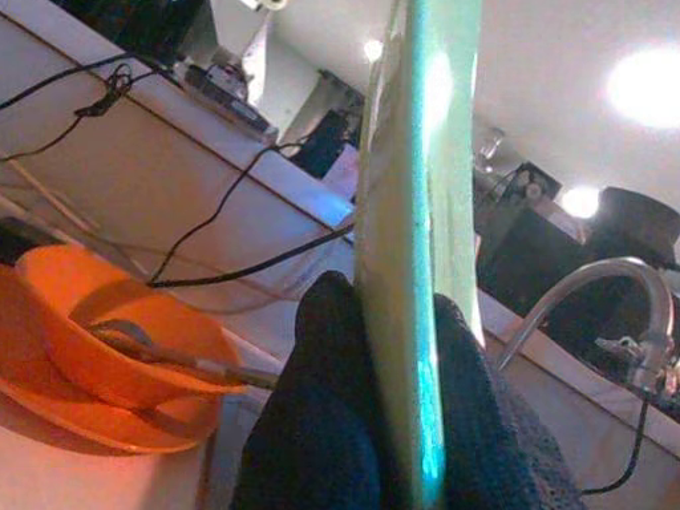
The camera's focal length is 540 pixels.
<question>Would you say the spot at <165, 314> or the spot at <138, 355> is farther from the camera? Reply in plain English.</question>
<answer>Depth comparison of the spot at <165, 314> and the spot at <138, 355>: the farther is the spot at <165, 314>.</answer>
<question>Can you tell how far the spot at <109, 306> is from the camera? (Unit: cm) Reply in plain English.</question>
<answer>Looking through the camera, the spot at <109, 306> is about 43.9 centimeters away.</answer>
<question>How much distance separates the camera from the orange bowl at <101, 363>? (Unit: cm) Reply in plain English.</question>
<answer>Looking through the camera, the orange bowl at <101, 363> is about 32.1 centimeters away.</answer>
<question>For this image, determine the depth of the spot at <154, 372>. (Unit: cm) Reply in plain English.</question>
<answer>Looking through the camera, the spot at <154, 372> is about 32.2 centimeters away.</answer>
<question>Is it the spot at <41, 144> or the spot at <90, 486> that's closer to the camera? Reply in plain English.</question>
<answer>Between the spot at <90, 486> and the spot at <41, 144>, the nearer to the camera turns out to be the spot at <90, 486>.</answer>
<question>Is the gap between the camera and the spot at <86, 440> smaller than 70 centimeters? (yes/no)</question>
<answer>Yes.</answer>
